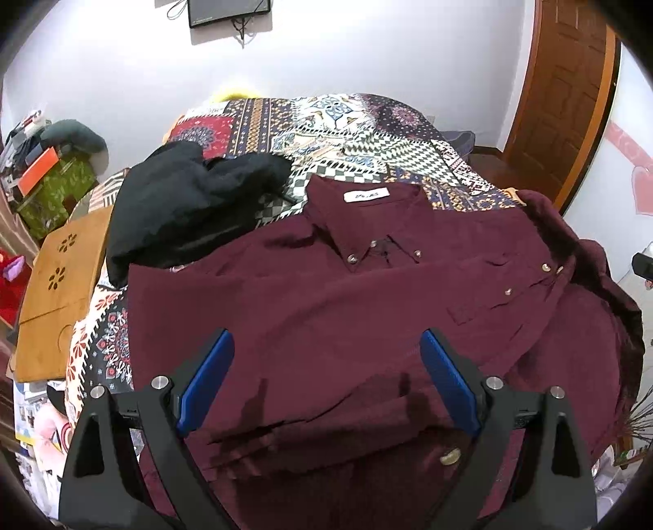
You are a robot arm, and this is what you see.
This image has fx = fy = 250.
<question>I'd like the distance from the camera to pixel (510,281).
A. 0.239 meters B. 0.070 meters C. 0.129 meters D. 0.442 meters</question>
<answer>A.</answer>
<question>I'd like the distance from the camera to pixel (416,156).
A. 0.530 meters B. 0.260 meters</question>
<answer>A.</answer>
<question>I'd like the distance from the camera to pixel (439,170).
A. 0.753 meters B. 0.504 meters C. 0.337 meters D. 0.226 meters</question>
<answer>B.</answer>
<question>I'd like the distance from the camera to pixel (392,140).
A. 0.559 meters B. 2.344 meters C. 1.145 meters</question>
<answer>A.</answer>
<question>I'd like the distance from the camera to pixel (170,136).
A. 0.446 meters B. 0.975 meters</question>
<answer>A.</answer>
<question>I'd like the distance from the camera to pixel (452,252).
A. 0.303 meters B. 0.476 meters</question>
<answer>A.</answer>
